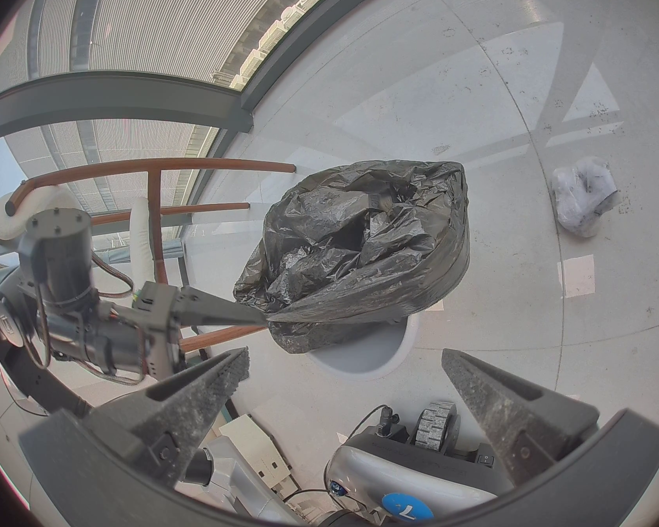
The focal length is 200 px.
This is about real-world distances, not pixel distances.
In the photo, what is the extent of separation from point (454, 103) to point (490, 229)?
0.239m

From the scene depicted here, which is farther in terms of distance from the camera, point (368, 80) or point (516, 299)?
point (368, 80)

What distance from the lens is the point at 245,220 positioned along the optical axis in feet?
2.856

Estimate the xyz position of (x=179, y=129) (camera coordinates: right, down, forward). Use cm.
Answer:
(-77.3, -66.0, 77.3)

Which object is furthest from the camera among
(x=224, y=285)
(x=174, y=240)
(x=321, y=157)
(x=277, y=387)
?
(x=174, y=240)

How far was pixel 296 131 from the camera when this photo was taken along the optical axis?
0.553 m

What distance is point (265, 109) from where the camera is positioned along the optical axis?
65.2 cm

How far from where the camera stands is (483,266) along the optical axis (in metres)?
0.298

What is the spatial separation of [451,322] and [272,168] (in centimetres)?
58.9

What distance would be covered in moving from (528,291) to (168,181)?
190.5 cm

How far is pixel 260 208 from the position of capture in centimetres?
76.6

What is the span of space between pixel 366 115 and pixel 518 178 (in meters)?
0.341

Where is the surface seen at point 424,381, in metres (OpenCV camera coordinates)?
(0.222, 0.287, 0.417)

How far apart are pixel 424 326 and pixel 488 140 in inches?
15.13

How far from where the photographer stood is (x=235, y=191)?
2.981ft

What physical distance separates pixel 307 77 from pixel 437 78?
16.28 inches

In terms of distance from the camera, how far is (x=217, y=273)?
51.74 inches

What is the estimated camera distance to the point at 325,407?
737 mm

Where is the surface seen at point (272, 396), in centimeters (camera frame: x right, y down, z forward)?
(-37.0, 83.6, 113.6)

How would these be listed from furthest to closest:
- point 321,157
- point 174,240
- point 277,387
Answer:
1. point 174,240
2. point 277,387
3. point 321,157

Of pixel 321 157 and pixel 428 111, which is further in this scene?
pixel 321 157

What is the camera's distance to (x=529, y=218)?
22.9 cm

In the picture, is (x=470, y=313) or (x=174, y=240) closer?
(x=470, y=313)
